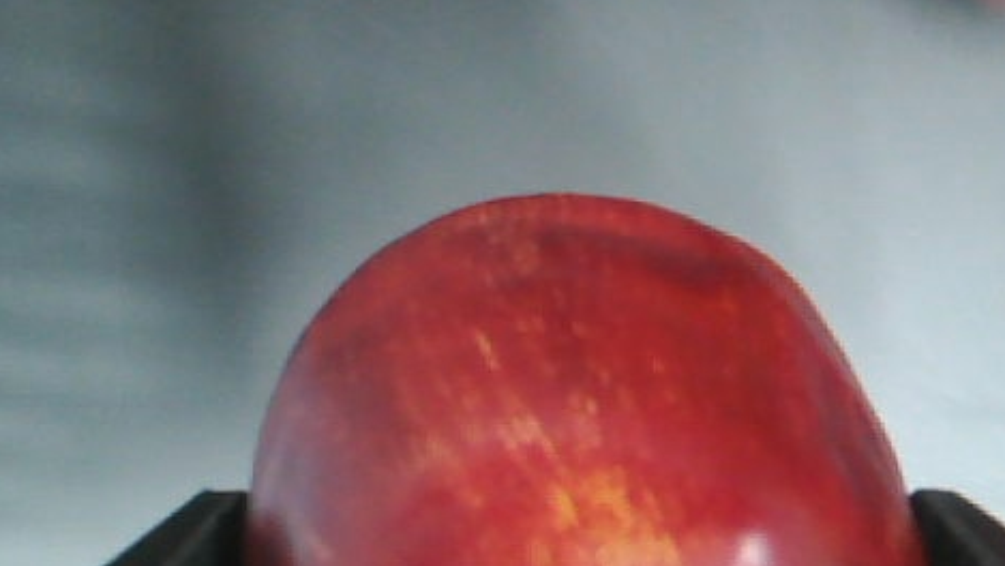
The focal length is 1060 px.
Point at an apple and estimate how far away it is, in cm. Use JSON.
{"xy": [586, 564], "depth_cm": 8.8}
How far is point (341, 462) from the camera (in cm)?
9.8
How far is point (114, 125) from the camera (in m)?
0.273
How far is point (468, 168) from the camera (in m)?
0.263
